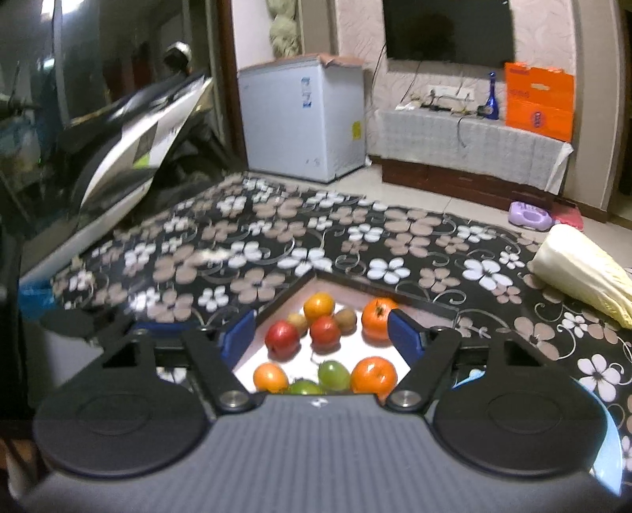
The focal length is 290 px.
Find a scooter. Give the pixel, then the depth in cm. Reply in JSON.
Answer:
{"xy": [130, 130], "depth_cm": 90.4}

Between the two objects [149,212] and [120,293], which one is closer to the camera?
[120,293]

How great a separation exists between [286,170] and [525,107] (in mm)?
1684

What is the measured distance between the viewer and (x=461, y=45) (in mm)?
1475

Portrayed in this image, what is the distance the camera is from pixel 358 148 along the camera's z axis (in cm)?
219.9

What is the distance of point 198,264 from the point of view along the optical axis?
44.0cm

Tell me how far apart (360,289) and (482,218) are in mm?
1460

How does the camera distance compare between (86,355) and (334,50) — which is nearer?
(86,355)

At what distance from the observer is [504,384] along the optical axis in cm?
5.2

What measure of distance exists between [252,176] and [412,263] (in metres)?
0.547

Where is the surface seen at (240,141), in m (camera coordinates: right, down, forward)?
(-0.666, -0.839, 2.276)

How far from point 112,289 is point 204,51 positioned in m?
2.398

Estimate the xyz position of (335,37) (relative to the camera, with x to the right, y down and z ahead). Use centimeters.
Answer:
(12.2, -169.0, 198.2)

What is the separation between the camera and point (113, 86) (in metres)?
1.588

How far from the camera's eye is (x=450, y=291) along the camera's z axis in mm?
348

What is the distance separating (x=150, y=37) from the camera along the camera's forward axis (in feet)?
5.364

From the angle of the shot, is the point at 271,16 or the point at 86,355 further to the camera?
the point at 271,16

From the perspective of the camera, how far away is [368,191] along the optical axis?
1.863 metres
